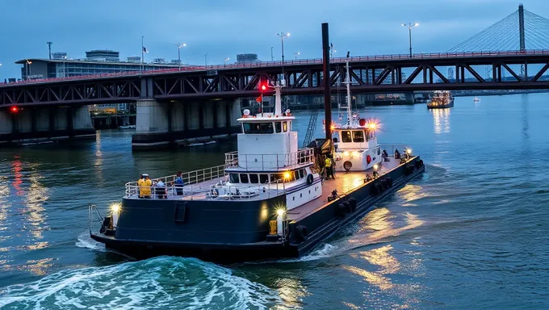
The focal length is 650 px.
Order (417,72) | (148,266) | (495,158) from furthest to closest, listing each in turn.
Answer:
(417,72) > (495,158) > (148,266)

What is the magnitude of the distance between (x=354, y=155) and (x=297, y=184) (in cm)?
1400

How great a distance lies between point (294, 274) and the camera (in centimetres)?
2258

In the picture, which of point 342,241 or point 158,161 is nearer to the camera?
point 342,241

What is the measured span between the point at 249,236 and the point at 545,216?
15.9 meters

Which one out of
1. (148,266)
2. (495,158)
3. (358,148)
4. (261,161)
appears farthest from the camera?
(495,158)

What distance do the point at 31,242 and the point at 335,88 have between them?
45.2 meters

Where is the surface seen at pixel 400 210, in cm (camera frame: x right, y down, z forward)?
(659, 289, 3403)

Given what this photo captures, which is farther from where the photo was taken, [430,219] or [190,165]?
[190,165]

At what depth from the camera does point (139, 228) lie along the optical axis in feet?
78.7

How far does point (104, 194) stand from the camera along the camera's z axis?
41.8m

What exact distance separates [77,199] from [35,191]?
5.93 m

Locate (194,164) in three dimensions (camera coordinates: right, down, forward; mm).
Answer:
(-7349, 849, 59656)

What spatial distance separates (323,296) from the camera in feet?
67.8

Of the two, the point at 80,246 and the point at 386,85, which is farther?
the point at 386,85

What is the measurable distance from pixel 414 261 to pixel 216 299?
27.0 ft

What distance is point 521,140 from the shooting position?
245 feet

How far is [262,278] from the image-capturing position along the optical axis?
22.1 meters

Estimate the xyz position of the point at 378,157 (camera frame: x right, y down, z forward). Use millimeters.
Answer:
(7125, 194, 44781)

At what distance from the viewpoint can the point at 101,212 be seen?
34812 millimetres

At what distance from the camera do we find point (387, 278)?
73.0ft

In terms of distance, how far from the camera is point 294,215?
84.7 feet

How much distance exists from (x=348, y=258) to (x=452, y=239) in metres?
5.33
